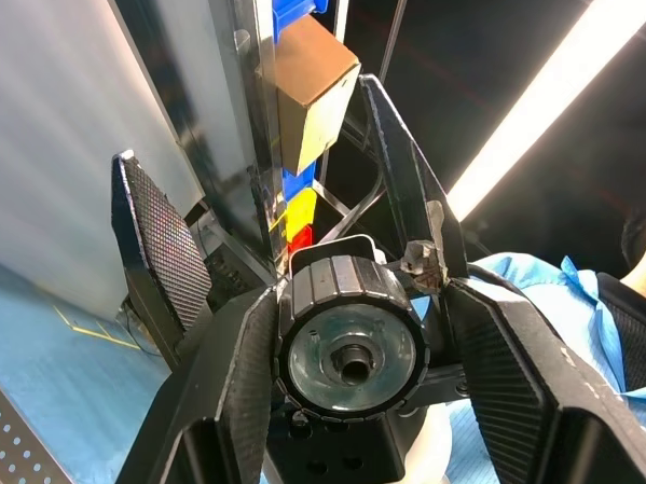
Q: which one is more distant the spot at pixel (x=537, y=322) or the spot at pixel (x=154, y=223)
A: The spot at pixel (x=154, y=223)
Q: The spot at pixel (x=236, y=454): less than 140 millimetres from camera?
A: Yep
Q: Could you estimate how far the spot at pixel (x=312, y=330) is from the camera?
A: 91 millimetres
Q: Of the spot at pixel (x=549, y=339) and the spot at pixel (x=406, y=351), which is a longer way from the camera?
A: The spot at pixel (x=406, y=351)
